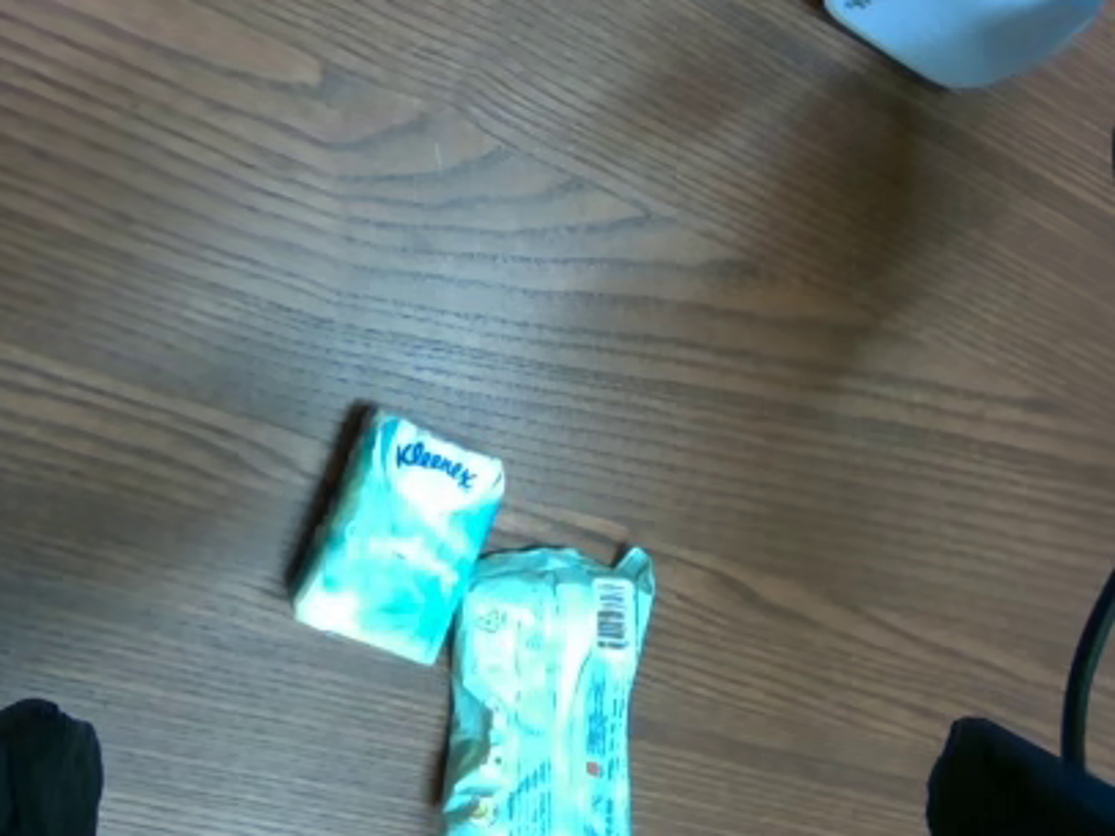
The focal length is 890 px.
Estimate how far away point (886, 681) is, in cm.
41.0
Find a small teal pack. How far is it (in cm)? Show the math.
Location: (382, 587)
Edge pixels: (359, 639), (443, 440)
Span in the image = sqrt((443 - 359)**2 + (639 - 440)**2) = 216 px
Physical span ~ 7.2 cm
Distance from the camera = focal length * physical span / span in the image = 890 * 7.2 / 216 = 29.7 cm
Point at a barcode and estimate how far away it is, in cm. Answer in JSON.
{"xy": [615, 590], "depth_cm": 33.2}
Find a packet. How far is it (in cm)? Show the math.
Location: (552, 612)
Edge pixels: (456, 706), (625, 718)
Span in the image = sqrt((625 - 456)**2 + (718 - 706)**2) = 169 px
Physical span ~ 6.3 cm
Distance from the camera = focal length * physical span / span in the image = 890 * 6.3 / 169 = 33.2 cm
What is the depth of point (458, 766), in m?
0.324
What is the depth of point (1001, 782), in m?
0.084
